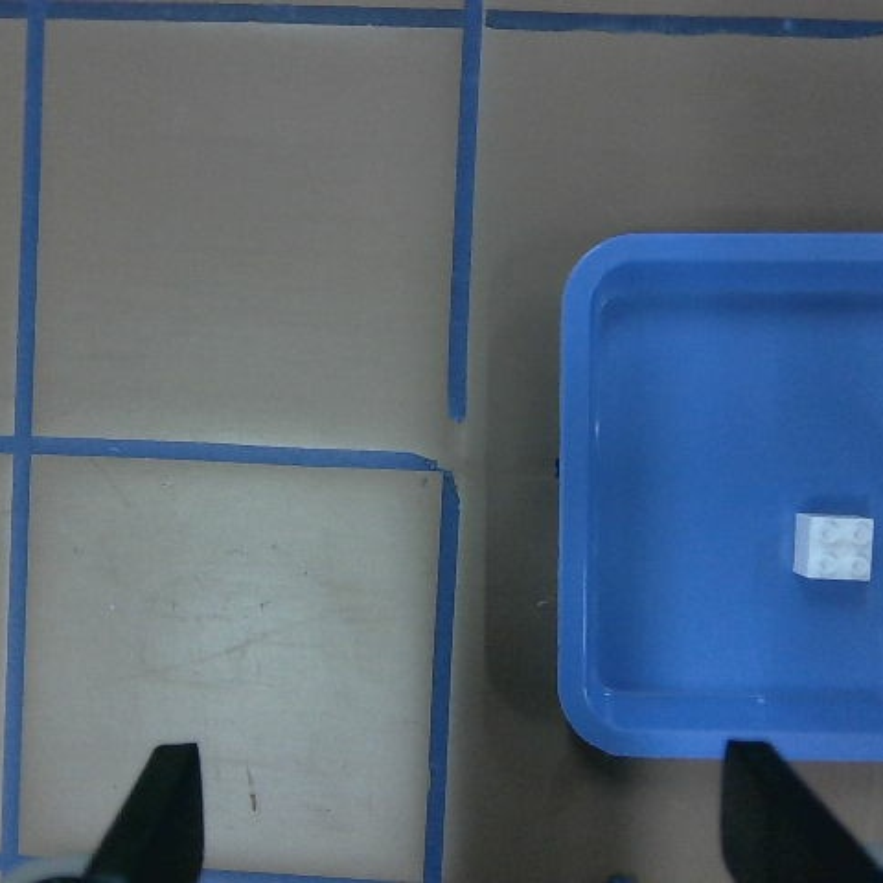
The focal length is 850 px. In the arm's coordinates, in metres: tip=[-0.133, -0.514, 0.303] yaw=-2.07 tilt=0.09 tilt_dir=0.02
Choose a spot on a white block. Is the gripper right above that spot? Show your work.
White block: at (834, 543)
Going straight down, the gripper lands at: (449, 534)
Offset right in the picture ~ 0.197 m
Offset up in the picture ~ -0.002 m
Picture right, in the arm's axes = (cos(yaw), sin(yaw)) = (cos(-2.07), sin(-2.07)) = (-0.479, -0.878)
Picture up, in the arm's axes = (-sin(yaw), cos(yaw)) = (0.878, -0.479)
Move = offset right * picture right + offset up * picture up = 0.197 * (-0.479, -0.878) + (-0.002) * (0.878, -0.479) = (-0.096, -0.172) m
New position = tip + move = (-0.133, -0.514) + (-0.096, -0.172) = (-0.229, -0.686) m
Distance to move = sqrt((-0.096)**2 + (-0.172)**2) = 0.197 m
Lined up (within 0.02 m)? 0.197 >= 0.02, so no
